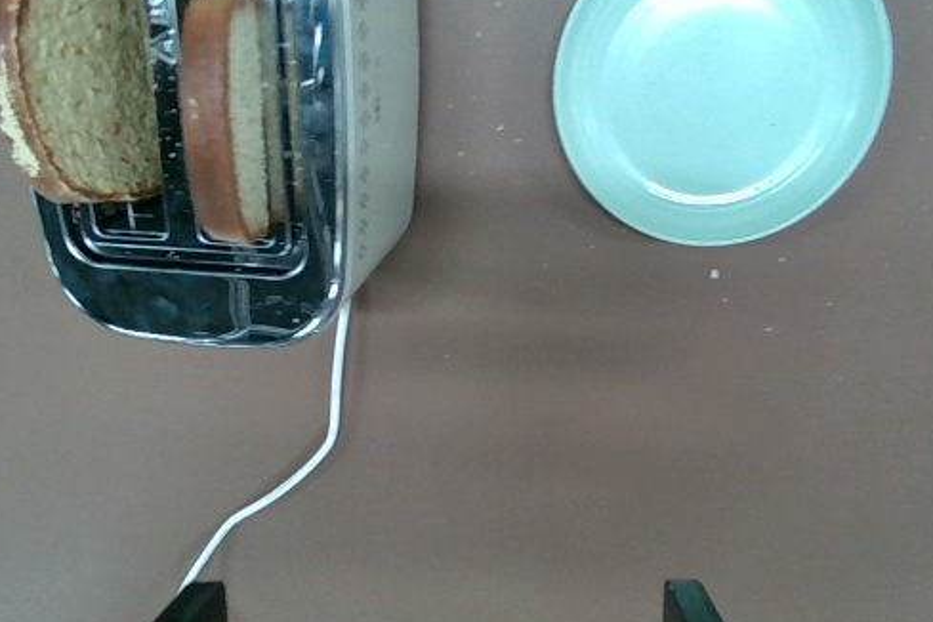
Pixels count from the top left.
In centimetres, what is the displacement from the camera's optical center to the slice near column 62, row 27? Use the axes x right, y up, z backward.
Answer: [-17.2, 11.5, -29.1]
